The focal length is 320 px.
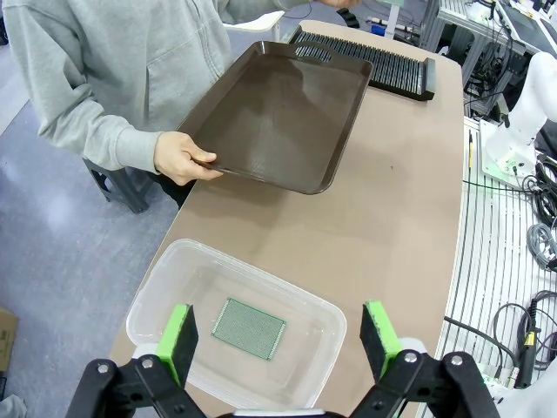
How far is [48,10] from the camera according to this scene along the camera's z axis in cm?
33.0

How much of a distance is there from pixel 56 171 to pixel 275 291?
198.8 cm

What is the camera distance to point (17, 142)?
1.907m

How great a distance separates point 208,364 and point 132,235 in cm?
123.0

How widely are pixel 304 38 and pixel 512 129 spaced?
710 mm

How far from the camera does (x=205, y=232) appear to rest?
24.83 inches

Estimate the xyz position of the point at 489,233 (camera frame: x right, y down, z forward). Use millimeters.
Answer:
(604, 59, 761)

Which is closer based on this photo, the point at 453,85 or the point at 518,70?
the point at 453,85

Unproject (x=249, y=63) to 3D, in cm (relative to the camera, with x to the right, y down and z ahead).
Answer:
(-6.8, -34.6, 66.8)

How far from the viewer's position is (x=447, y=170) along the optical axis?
69.3cm

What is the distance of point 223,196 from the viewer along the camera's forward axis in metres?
0.667

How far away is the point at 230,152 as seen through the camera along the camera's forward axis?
55.1 cm

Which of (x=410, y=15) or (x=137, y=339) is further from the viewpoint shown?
(x=410, y=15)

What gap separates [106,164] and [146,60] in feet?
0.686

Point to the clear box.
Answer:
(165,278)

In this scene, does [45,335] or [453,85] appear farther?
[45,335]

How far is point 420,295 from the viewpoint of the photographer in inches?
22.18

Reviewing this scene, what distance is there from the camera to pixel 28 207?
5.375ft
